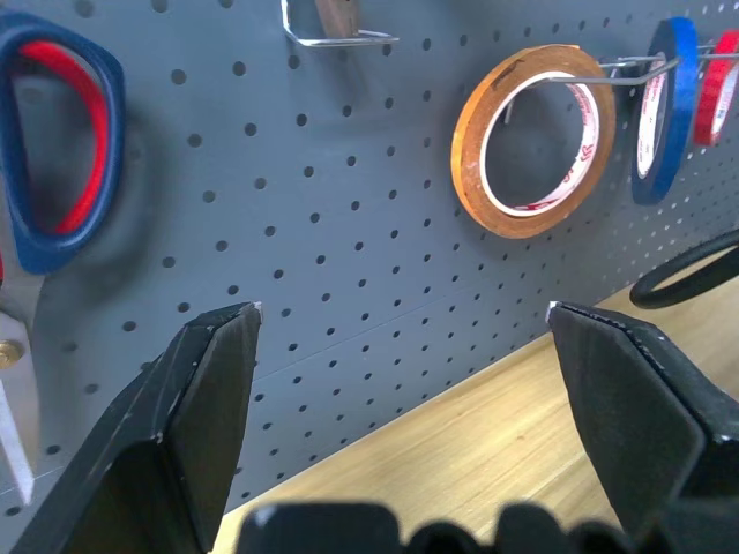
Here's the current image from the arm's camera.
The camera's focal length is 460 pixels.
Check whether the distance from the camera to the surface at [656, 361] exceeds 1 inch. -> Yes.
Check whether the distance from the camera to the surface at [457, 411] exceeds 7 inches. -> Yes.
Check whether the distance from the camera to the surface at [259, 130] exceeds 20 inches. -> No.
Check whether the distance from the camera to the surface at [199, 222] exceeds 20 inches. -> No.
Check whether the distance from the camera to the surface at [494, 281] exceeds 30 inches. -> No.
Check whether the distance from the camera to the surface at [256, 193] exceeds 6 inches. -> Yes.
